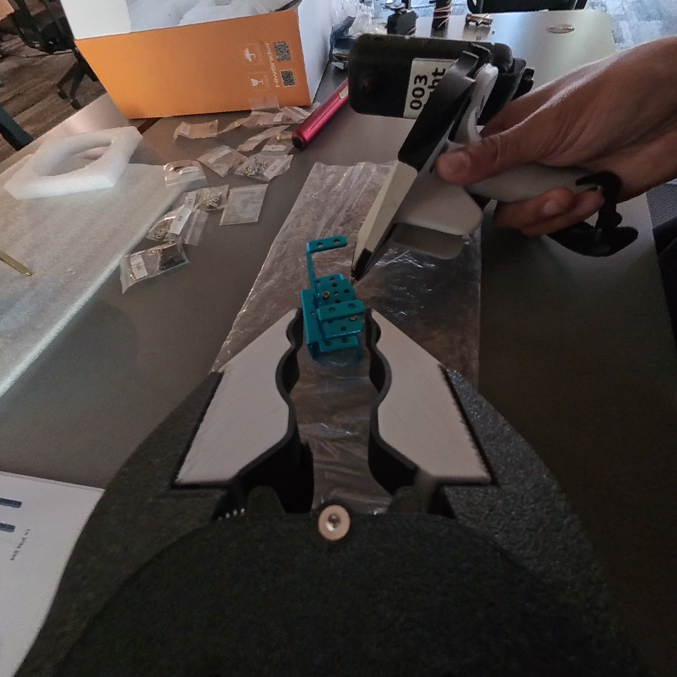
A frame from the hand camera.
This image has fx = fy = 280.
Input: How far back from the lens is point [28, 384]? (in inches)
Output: 8.3
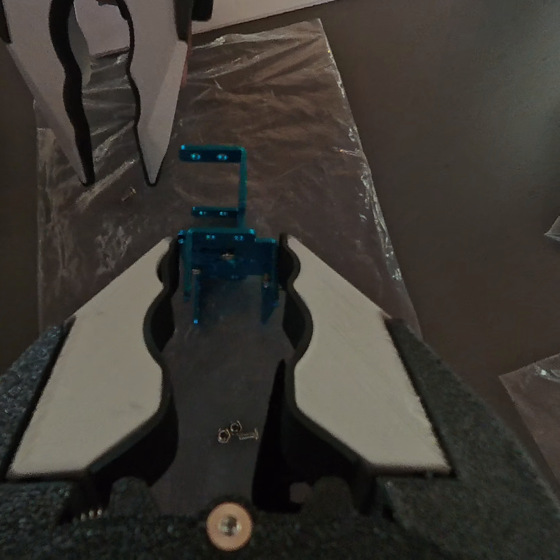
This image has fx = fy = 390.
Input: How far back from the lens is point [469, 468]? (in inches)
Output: 2.6
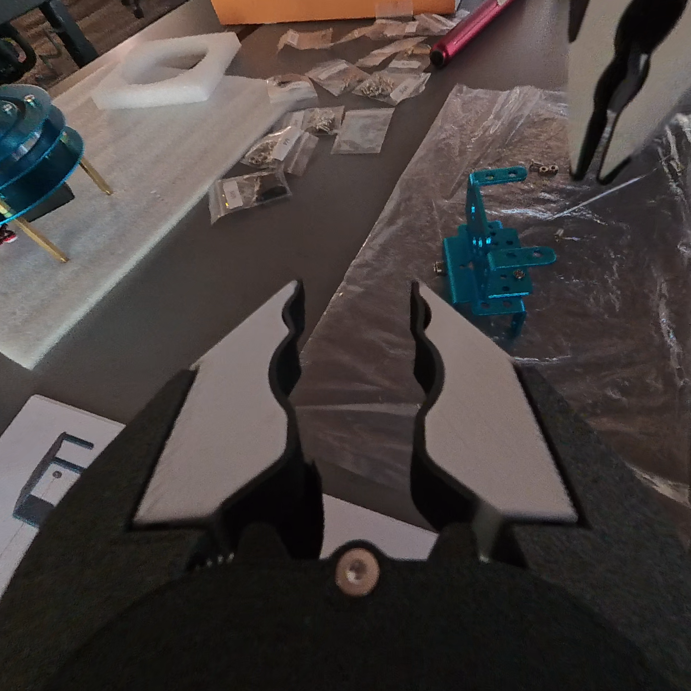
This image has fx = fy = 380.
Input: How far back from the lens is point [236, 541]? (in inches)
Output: 2.7
